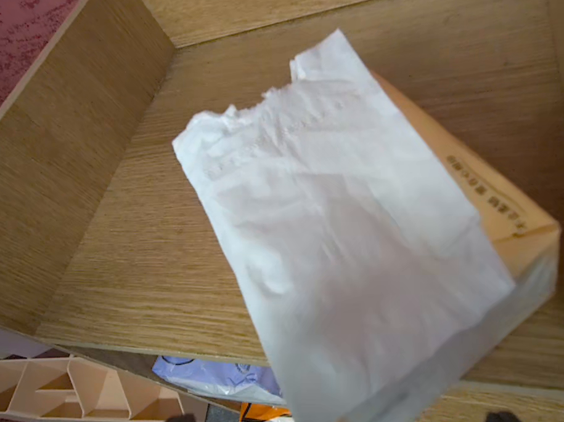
**Question:** What's the distance to the spot at (47, 306) from the camera position?
**Answer:** 28.7 cm

**Question:** What is the depth value of the spot at (306, 268)?
**Answer:** 13.1 cm

**Question:** Identify the one closer to the camera: the spot at (554, 370) or the spot at (240, 329).
**Answer:** the spot at (554, 370)

**Question:** I want to know how far the spot at (178, 404) is from the camera.
**Answer:** 56.8 cm

**Question:** which is deeper the spot at (389, 365) or the spot at (383, 175)
**Answer:** the spot at (383, 175)

**Question:** How far from the spot at (306, 268) is the spot at (554, 370)?
**Answer:** 9.9 cm

